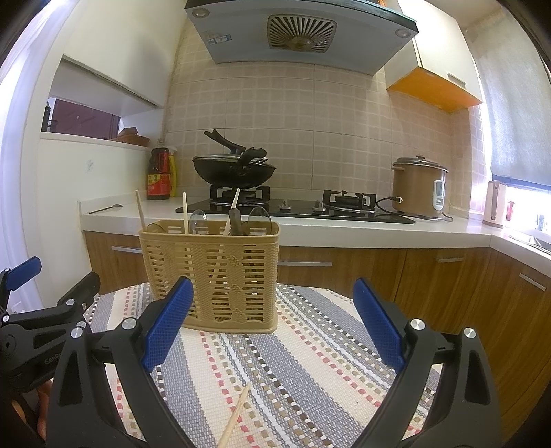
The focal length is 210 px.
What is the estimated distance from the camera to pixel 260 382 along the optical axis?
0.609 ft

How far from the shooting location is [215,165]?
0.640 m

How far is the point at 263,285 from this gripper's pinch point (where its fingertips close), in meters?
0.130

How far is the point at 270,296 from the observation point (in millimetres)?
259

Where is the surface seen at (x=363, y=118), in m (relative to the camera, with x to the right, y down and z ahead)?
(0.477, -0.565, 0.953)

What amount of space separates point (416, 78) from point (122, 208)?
1402 millimetres

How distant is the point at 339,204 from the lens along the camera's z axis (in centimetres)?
74.4

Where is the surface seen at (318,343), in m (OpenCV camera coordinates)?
(0.060, 0.159, 0.247)

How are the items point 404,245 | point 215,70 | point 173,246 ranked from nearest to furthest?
1. point 173,246
2. point 404,245
3. point 215,70

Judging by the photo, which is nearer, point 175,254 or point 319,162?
point 175,254

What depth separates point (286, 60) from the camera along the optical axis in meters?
0.884

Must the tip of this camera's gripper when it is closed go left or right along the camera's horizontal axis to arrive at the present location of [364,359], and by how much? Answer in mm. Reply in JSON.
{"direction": "right", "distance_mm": 113}

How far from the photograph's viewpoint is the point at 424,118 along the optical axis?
0.929 meters

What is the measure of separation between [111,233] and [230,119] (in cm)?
78.0

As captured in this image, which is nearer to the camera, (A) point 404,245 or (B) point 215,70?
(A) point 404,245

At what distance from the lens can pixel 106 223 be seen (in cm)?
47.3

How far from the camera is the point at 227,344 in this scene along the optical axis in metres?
0.243

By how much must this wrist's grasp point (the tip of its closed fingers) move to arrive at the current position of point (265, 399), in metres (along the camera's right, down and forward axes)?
(-0.010, 0.143, 0.034)

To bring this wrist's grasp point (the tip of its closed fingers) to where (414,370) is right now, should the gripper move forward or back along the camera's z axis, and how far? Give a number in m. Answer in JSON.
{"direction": "back", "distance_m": 0.086}

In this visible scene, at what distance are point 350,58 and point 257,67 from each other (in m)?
0.497

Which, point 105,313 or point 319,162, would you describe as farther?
point 319,162

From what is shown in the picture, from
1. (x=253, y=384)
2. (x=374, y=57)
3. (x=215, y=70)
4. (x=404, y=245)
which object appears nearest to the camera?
(x=253, y=384)

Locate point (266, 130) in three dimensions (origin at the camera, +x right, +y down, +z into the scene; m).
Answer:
(-0.038, -0.463, 0.979)

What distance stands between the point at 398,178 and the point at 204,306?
889 millimetres

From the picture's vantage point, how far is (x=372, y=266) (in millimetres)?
505

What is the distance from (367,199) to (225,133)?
772 mm

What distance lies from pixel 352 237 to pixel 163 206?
60.5 cm
